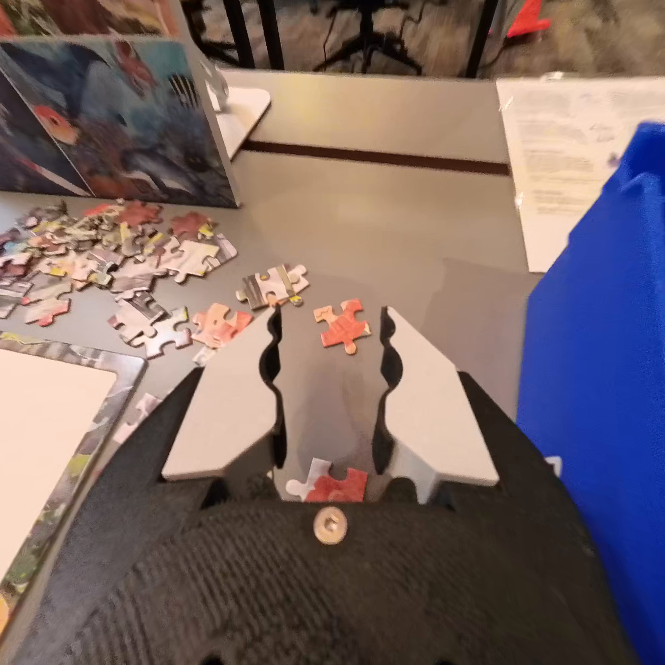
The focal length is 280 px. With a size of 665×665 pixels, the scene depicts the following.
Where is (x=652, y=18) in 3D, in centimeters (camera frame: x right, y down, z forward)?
(215.3, -211.6, 188.0)

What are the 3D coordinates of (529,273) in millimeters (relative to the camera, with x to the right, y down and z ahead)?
(144, -44, 205)

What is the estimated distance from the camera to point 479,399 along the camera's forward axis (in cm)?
8.0

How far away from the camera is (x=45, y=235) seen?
252 millimetres

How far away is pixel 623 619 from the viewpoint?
0.206 feet

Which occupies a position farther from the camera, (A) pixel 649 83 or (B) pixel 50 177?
(A) pixel 649 83

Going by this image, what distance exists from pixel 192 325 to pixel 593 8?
3.55 m

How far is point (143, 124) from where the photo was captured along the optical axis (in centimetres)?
21.3

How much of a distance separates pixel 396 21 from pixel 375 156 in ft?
9.34

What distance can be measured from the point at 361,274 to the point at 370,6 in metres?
2.02

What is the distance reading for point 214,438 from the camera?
69mm

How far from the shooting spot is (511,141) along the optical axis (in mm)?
273

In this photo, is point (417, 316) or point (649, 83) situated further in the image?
point (649, 83)

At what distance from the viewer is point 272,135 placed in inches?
12.22

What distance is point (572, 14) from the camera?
198.8 centimetres

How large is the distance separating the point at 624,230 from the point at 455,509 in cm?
11.7

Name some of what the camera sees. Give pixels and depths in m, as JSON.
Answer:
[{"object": "blue bin", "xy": [604, 360], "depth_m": 0.093}, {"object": "tray", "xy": [54, 407], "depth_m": 0.181}]

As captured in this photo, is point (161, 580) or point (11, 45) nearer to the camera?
point (161, 580)
